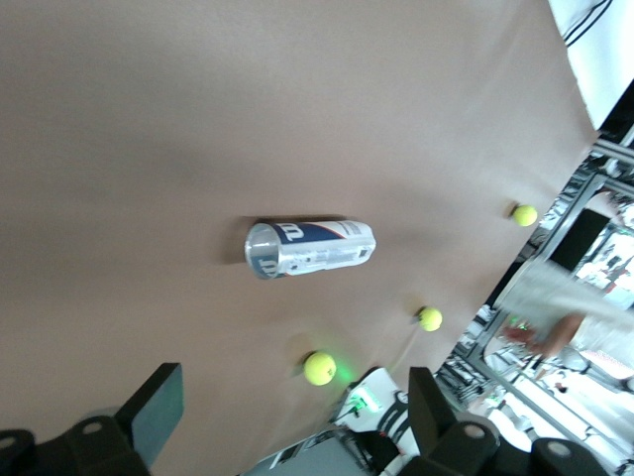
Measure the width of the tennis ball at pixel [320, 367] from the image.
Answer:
It measures about 2.7 inches.
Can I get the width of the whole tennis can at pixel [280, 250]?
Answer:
2.7 inches, roughly.
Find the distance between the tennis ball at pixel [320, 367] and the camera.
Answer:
The tennis ball at pixel [320, 367] sits about 31.7 inches away.
